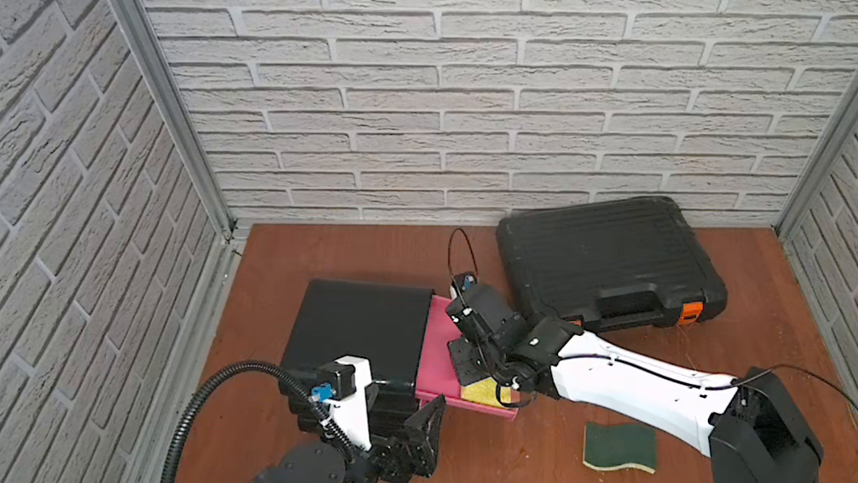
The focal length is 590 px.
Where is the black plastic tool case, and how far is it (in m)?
(624, 262), 1.076 m
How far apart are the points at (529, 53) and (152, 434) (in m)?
0.900
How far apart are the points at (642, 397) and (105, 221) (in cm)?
79.8
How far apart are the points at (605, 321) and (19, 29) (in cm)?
90.8
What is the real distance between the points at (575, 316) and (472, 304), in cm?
36.8
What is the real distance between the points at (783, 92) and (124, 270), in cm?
115.4
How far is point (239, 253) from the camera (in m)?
1.201
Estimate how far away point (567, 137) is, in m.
1.120
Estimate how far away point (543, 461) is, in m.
0.914
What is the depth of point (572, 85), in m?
1.034
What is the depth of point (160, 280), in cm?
102.6
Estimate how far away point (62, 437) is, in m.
0.784
